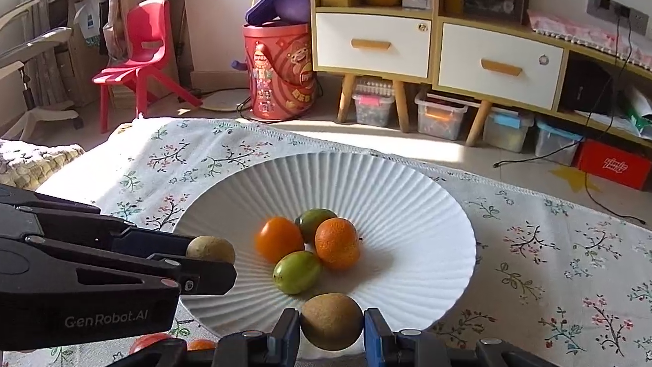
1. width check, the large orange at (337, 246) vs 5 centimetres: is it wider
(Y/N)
N
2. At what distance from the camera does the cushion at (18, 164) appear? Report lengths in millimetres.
362 millimetres
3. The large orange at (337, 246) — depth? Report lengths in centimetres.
24.5 centimetres
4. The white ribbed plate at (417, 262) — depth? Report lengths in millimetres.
244 millimetres
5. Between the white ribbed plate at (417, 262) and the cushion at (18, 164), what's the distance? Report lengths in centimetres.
51.3 centimetres
